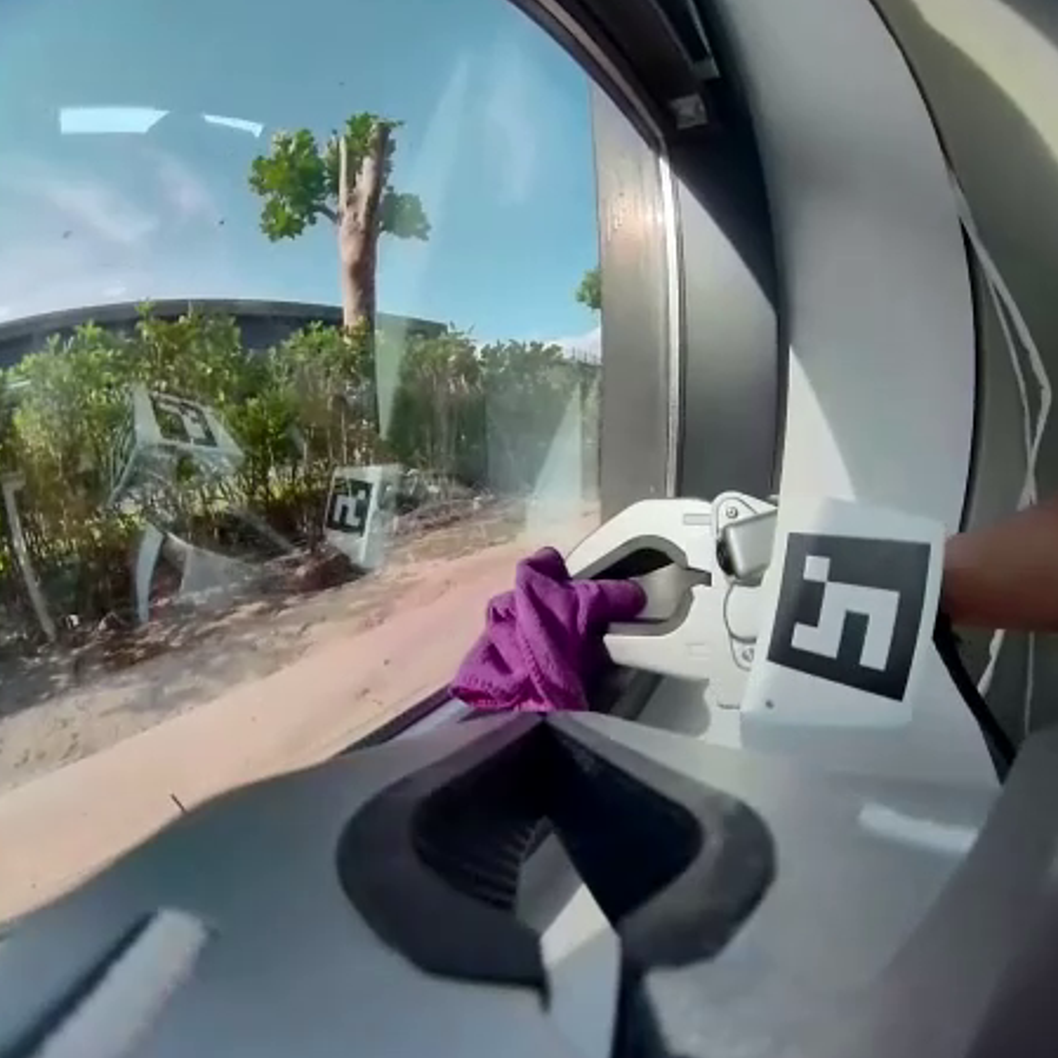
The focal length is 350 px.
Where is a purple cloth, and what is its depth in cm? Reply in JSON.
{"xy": [545, 637], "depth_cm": 17.6}
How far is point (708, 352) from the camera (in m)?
0.377
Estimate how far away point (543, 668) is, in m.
0.173
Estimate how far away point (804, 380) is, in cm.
34.4
